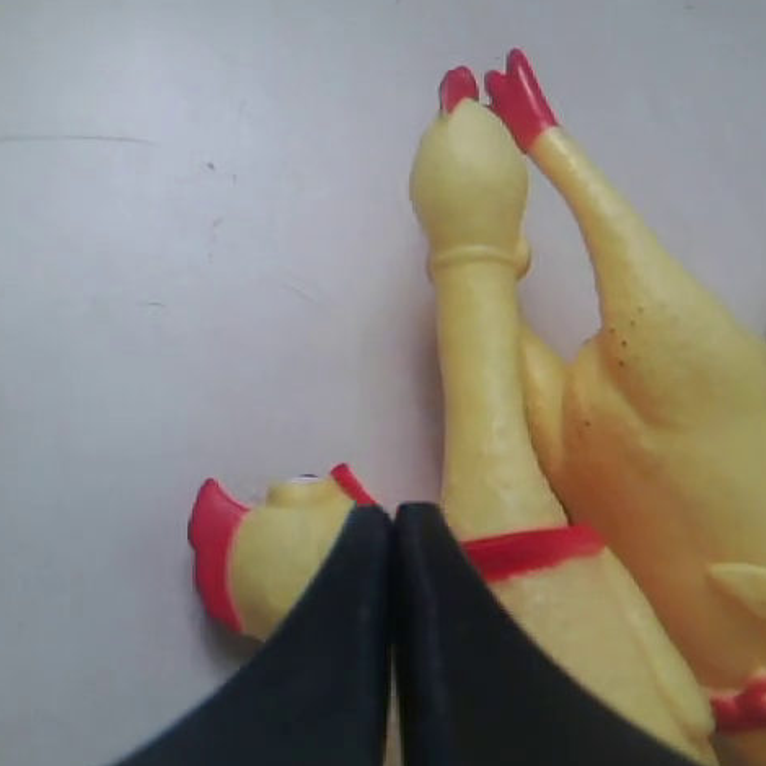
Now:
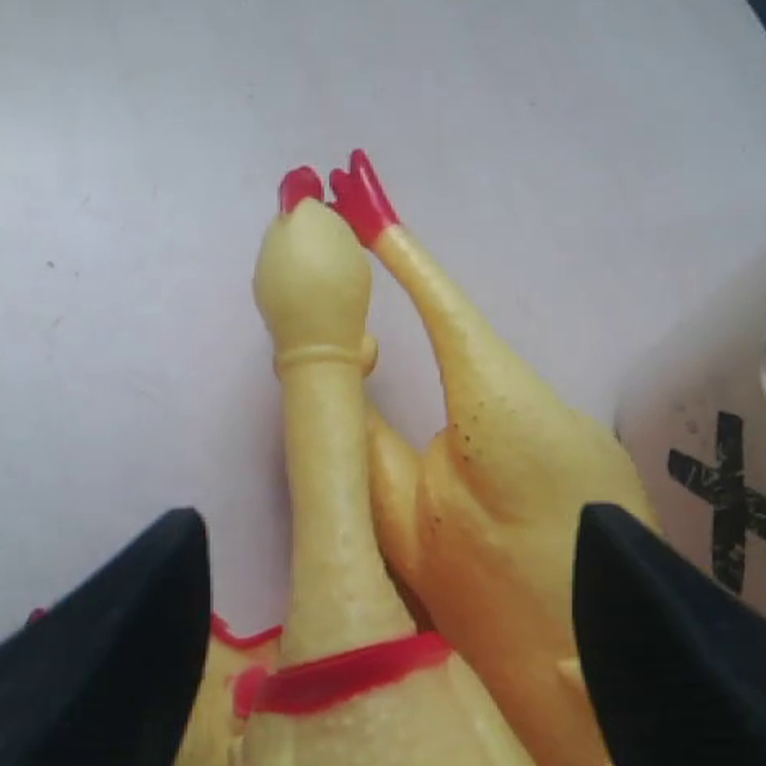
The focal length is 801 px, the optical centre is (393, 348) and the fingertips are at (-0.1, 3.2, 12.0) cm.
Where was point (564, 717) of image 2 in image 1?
[713, 619]
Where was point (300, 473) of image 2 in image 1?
[454, 369]
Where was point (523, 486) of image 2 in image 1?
[681, 392]
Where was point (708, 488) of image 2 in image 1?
out of view
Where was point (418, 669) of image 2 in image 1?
[572, 557]
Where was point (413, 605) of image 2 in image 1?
[561, 501]
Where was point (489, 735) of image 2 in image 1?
[642, 626]
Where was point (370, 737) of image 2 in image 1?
[526, 614]
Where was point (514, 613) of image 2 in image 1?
[664, 516]
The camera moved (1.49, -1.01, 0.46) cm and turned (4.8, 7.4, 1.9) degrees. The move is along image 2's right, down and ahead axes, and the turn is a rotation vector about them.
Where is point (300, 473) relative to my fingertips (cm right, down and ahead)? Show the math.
Same point in image 1: (454, 369)
Lens distortion: small
Without the rotation = (454, 369) rotated by (-4.8, -7.4, -1.9) degrees = (352, 436)
Disparity in x = 352 − 300 = 52 px
Pixels from centre = 352 − 393 = -41 px
Depth = (focal length × move right − pixels from centre × move ahead) / disparity = (801 × 1.49 − (-41) × 0.46) / 52 = (1193.49 − (-18.86)) / 52 = 1212.35 / 52 = 23.3 cm
Right of the camera = (x − centre x) × depth / focal length = (300 − 393) × 23.3 / 801 = -2.7 cm
Down from the camera = (y − centre y) × depth / focal length = (473 − 348) × 23.3 / 801 = 3.6 cm
Offset = (right, down, depth) − fingertips = (-2.7, 3.6, 23.3) − (-0.1, 3.2, 12.0) = (-2.6, 0.4, 11.3) cm
Between the fingers? no
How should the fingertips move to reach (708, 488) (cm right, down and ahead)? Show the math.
Same point in image 1: out of view, so can't triangulate
Estimated depth ≈ 29.1 cm
Right of the camera ≈ 11.3 cm
Down from the camera ≈ 5.0 cm
Offset = (right, down, depth) − fingertips = (11.3, 5.0, 29.1) − (-0.1, 3.2, 12.0) = (11.4, 1.8, 17.1) cm
Between the fingers? no
